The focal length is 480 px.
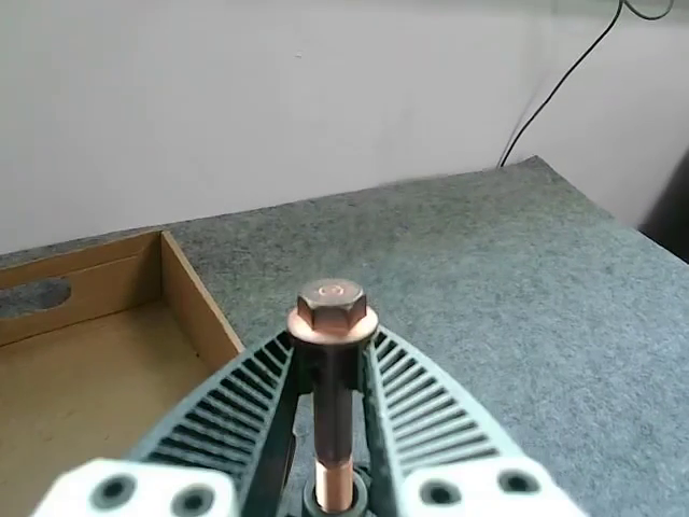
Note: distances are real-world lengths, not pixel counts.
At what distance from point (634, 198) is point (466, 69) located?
24.56 inches

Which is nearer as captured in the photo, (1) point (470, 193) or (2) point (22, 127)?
(2) point (22, 127)

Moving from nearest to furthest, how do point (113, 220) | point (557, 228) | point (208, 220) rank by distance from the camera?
point (113, 220) < point (208, 220) < point (557, 228)

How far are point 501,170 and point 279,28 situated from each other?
0.392 meters

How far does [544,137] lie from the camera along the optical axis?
67.4 centimetres

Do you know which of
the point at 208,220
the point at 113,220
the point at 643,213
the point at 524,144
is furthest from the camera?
the point at 643,213

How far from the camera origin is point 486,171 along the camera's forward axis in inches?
25.90

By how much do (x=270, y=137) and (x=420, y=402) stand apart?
15.52 inches

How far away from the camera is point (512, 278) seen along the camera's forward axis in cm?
48.4

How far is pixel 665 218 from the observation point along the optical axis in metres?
1.113

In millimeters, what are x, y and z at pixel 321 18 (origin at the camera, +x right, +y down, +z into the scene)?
(-19, -198, 404)

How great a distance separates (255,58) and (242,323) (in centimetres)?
21.4

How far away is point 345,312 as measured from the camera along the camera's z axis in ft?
0.368

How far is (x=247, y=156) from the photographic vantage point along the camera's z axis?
17.73 inches

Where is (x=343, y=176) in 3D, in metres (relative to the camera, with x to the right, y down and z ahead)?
(0.000, -0.088, 0.527)

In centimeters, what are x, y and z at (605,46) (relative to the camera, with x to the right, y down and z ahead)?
(33.3, -26.8, 61.8)

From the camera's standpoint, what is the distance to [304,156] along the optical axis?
1.586 feet

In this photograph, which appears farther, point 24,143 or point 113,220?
point 113,220

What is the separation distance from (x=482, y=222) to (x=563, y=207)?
0.449 ft

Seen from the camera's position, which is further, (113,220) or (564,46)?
(564,46)

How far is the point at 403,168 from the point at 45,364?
0.403 meters

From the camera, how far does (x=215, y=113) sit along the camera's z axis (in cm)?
40.9

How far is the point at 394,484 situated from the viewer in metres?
0.074
